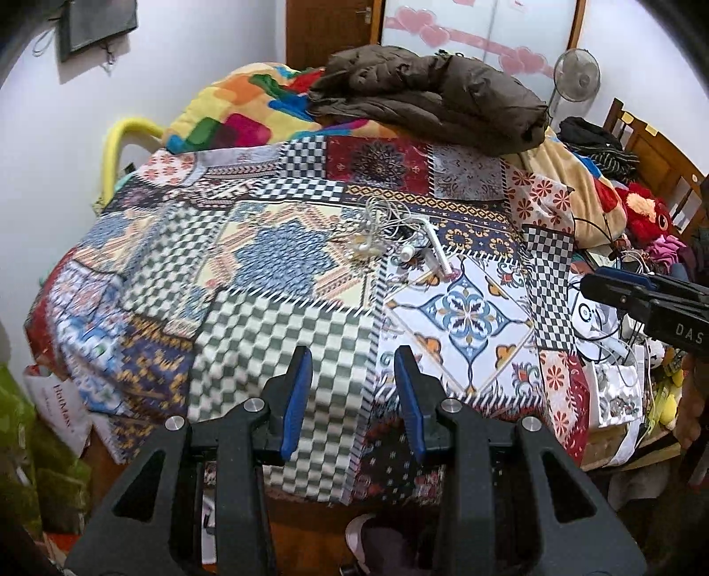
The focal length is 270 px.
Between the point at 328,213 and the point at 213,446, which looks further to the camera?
the point at 328,213

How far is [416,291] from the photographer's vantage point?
12.36 inches

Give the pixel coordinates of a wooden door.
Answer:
(328, 31)

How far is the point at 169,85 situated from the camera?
0.904 metres

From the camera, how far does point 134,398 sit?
9.34 inches

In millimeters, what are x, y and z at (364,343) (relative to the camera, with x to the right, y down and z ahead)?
(10, 59, 274)

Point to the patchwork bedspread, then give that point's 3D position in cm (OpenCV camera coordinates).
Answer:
[283,283], at (-8.3, -0.2, 31.2)

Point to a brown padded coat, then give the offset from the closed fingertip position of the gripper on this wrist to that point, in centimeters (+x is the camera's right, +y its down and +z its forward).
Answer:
[426,99], offset (13.4, -38.1, 27.9)

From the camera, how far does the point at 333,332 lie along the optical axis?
28.0 cm

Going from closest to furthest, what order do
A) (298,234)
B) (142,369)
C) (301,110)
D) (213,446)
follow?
(213,446), (142,369), (298,234), (301,110)

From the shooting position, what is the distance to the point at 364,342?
274 millimetres

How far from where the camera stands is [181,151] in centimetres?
54.9

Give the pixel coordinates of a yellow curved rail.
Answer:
(115, 139)

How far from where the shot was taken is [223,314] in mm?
283

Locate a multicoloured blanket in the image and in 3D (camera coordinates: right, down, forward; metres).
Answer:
[230,115], at (-0.314, -0.429, 0.540)

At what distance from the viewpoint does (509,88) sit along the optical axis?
306 mm

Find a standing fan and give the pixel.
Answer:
(576, 75)

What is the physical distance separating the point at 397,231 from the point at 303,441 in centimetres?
29.1

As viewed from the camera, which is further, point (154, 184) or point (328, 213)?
point (154, 184)

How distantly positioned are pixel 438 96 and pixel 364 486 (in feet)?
2.029

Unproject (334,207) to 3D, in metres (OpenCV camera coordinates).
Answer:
(-0.030, -0.115, 0.394)

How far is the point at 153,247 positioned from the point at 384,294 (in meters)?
0.347

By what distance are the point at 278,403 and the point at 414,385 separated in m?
0.047
